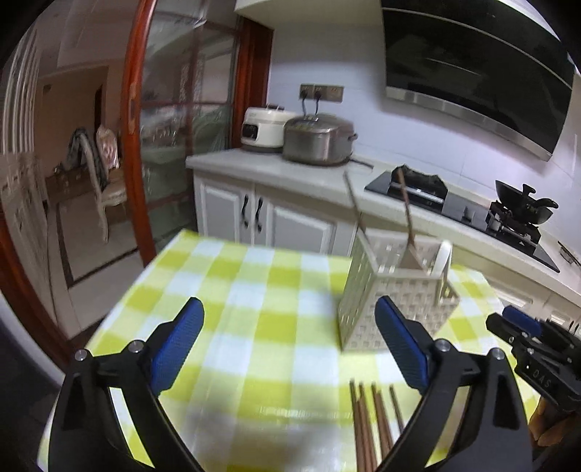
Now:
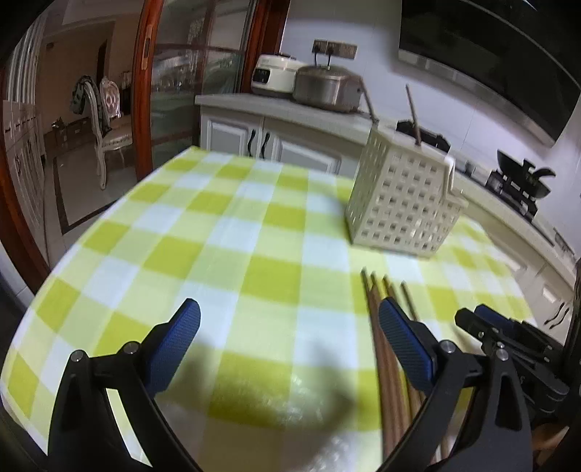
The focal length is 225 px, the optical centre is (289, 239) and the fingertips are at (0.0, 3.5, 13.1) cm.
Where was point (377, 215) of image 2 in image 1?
[369, 322]
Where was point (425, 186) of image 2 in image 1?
[415, 300]
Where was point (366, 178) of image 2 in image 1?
[356, 285]
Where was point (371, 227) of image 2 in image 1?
[363, 332]
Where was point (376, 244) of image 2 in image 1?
[367, 349]
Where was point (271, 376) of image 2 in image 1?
out of view
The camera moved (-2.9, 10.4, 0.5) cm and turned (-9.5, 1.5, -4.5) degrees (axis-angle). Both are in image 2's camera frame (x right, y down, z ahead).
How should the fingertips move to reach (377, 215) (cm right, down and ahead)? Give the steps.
In image 1: (369, 322)
Lens distortion: too large to triangulate
Depth by eye ≈ 25.9 cm
Right of the camera ≈ 10.6 cm
Down from the camera ≈ -2.9 cm
From the fingertips = (right, down, depth) − fingertips = (10.6, -2.9, 25.9) − (0.0, 3.5, 13.1) = (10.6, -6.4, 12.8) cm
Is that point where the fingertips would close? no
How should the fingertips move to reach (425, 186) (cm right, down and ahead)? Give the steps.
In image 1: (415, 300)
Lens distortion: too large to triangulate
Depth by eye ≈ 22.5 cm
Right of the camera ≈ 16.0 cm
Down from the camera ≈ -6.2 cm
From the fingertips = (right, down, depth) − fingertips = (16.0, -6.2, 22.5) − (0.0, 3.5, 13.1) = (16.0, -9.7, 9.4) cm
Is that point where the fingertips would close? no
